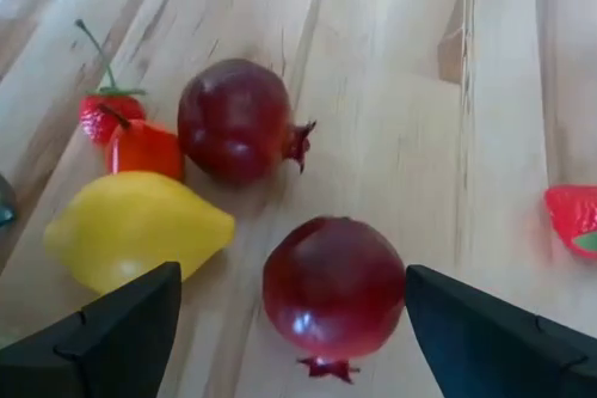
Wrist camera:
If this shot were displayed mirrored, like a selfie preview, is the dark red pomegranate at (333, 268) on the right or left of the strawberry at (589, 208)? right
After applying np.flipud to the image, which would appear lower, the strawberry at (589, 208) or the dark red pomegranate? the strawberry
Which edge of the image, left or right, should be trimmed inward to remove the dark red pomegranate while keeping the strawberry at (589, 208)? left
